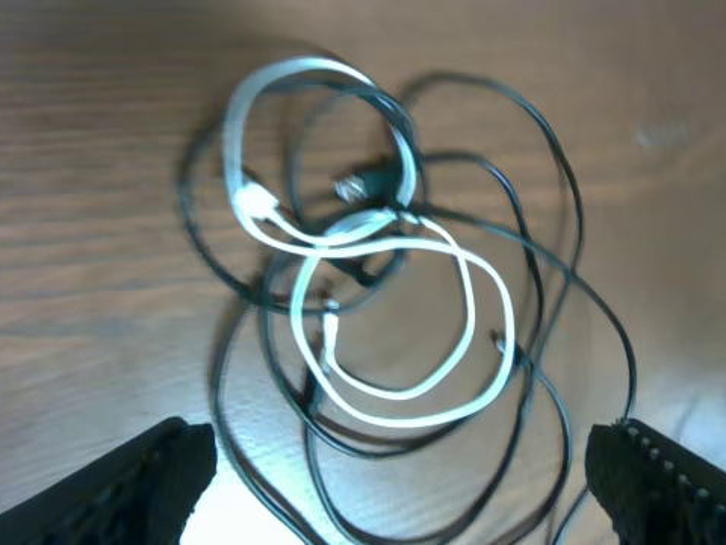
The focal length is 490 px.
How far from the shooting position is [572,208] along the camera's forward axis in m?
0.348

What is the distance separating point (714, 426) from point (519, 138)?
0.307 metres

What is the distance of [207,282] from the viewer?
259 mm

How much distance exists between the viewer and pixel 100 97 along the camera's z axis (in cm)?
24.5

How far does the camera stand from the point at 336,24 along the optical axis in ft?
0.945

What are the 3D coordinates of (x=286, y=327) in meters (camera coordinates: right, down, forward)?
(-0.041, 0.030, 0.273)

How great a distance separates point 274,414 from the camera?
26.9cm

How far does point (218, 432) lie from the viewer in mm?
259

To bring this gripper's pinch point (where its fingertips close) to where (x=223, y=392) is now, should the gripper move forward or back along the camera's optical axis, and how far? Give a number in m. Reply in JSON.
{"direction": "forward", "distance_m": 0.165}

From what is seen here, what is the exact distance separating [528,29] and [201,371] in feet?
1.018

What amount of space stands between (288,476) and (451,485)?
105mm

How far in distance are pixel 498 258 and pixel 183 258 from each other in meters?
0.193

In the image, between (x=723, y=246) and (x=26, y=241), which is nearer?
(x=26, y=241)

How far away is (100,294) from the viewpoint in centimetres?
24.3

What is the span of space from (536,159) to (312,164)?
0.531ft

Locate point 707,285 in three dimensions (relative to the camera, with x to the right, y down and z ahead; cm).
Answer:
(29.8, 1.1, 40.0)

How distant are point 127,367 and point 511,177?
0.256 metres

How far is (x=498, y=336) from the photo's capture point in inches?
12.68

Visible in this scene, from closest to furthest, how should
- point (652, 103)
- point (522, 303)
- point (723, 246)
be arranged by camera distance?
point (522, 303)
point (652, 103)
point (723, 246)

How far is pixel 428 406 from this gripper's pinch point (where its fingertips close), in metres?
0.215

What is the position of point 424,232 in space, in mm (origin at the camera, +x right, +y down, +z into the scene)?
(39, -25, 305)

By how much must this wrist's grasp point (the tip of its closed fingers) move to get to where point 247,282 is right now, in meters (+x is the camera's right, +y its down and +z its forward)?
(-0.068, -0.029, 0.171)

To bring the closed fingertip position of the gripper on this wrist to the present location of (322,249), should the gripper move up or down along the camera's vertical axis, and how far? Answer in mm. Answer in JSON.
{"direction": "up", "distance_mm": 47}

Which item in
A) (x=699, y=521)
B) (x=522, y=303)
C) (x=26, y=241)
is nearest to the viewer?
(x=699, y=521)

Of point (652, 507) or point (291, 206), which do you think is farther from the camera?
point (291, 206)

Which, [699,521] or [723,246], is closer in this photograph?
[699,521]

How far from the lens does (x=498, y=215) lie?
1.065 feet
